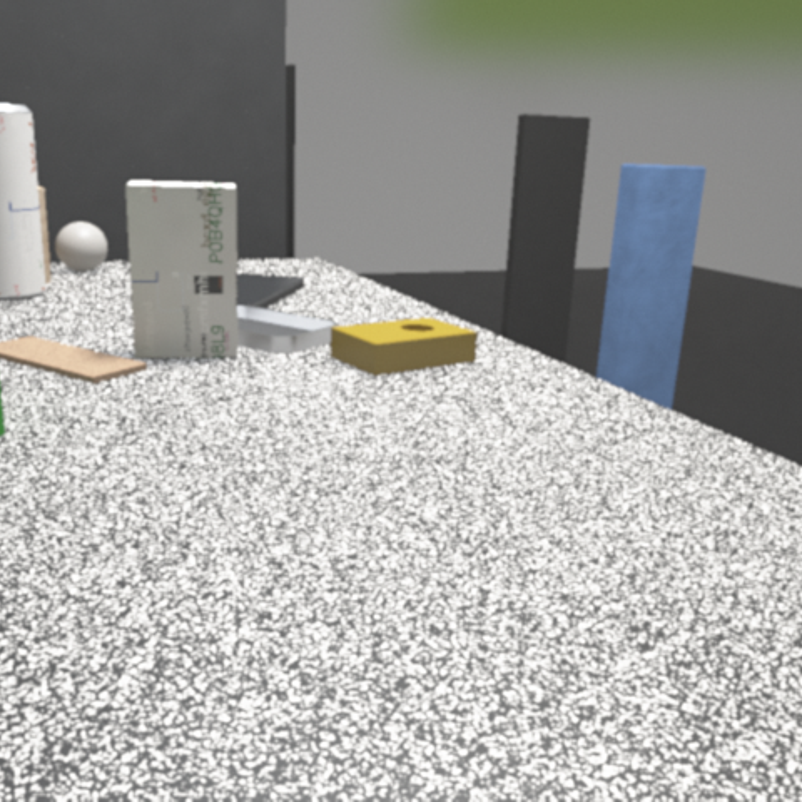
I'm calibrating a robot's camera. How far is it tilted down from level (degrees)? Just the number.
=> 17
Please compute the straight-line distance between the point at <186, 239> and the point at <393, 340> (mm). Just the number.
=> 122
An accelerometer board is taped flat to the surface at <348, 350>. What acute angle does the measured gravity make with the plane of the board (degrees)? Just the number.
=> 0
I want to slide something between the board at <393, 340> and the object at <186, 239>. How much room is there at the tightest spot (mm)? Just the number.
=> 52
